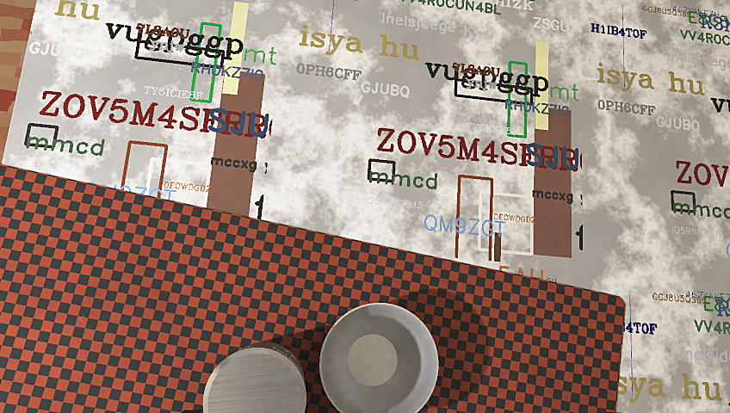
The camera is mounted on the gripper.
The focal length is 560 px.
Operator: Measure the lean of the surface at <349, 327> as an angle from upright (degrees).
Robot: approx. 40 deg
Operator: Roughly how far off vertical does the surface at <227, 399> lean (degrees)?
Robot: approx. 90 deg
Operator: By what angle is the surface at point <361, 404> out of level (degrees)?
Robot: approx. 52 deg
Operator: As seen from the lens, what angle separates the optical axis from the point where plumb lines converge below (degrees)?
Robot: approx. 13 deg
